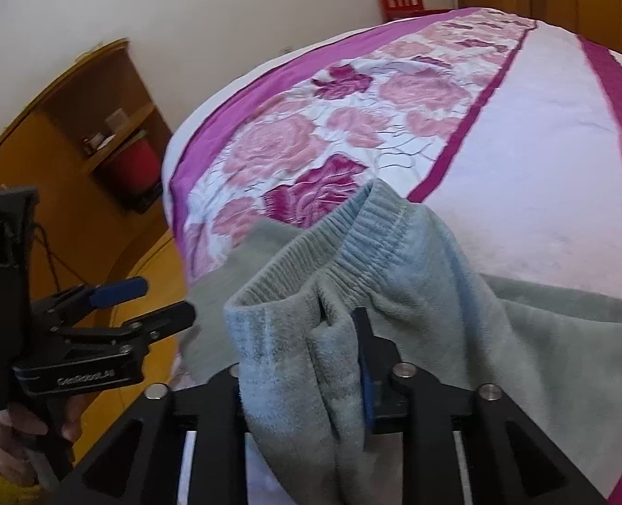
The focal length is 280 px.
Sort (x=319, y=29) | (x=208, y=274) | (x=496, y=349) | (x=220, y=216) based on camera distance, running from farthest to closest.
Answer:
(x=319, y=29) > (x=220, y=216) > (x=208, y=274) > (x=496, y=349)

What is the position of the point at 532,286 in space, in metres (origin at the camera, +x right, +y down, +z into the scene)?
(0.139, 0.023, 0.138)

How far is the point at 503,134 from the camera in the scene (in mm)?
227

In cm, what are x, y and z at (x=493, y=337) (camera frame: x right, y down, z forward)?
(9.2, 4.4, 11.8)

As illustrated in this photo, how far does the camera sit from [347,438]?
7.5cm

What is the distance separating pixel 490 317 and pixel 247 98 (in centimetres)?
44.0

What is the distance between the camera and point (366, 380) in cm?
7.8

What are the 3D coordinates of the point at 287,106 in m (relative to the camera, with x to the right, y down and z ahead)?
(-0.034, -0.202, 0.357)

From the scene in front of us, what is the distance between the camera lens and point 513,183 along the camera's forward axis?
191 mm

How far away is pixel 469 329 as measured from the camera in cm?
12.5

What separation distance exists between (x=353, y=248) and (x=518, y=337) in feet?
0.356

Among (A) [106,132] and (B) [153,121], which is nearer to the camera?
(A) [106,132]

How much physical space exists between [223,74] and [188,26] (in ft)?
1.181

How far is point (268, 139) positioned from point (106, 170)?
99.7 centimetres

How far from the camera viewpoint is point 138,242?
1108mm

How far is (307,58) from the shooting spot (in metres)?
0.467

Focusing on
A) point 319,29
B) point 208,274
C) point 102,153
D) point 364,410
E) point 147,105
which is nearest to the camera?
point 364,410

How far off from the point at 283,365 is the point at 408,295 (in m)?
0.076

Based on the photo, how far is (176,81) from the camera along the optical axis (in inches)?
44.02

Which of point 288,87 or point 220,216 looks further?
point 288,87

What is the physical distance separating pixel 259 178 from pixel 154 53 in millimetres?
1291

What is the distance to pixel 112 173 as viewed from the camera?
3.061 ft

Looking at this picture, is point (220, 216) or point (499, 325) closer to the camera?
point (499, 325)
